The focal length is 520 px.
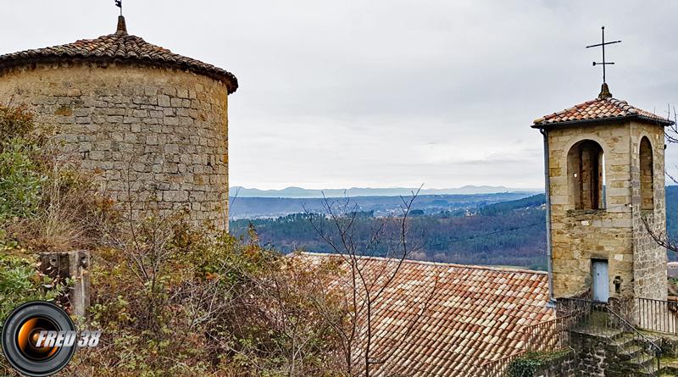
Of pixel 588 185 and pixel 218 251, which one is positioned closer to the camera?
pixel 218 251

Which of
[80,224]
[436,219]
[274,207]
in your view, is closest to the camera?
[80,224]

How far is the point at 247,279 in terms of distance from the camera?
762cm

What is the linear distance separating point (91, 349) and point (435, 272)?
10383 millimetres

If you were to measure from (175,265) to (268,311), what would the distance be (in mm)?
1452

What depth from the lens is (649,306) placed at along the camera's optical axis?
1064cm

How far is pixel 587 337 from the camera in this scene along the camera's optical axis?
9.91m

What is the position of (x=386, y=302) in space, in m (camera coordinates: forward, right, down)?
(13.41, 1.22, 2.94)

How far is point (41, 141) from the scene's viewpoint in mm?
8211

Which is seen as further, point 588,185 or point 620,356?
point 588,185

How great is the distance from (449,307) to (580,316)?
3.03m

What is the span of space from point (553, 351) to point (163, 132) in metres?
8.27

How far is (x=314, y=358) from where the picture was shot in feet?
22.2

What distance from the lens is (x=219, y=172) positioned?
9859mm

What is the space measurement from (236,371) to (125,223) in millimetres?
3249

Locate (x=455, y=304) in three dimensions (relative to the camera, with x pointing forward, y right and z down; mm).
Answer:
(12469, 2801, 2791)

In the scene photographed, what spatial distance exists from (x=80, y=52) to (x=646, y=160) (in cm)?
1150

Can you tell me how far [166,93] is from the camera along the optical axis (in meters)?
9.02

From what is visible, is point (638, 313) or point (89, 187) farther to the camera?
point (638, 313)

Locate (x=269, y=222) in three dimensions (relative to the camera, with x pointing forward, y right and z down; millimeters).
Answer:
(24094, -3248, 1575)

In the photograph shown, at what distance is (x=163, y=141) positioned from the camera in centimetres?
894

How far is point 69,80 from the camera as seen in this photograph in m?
8.59

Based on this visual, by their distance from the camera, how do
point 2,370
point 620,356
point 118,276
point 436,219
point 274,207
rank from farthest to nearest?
point 436,219 > point 274,207 > point 620,356 > point 118,276 > point 2,370
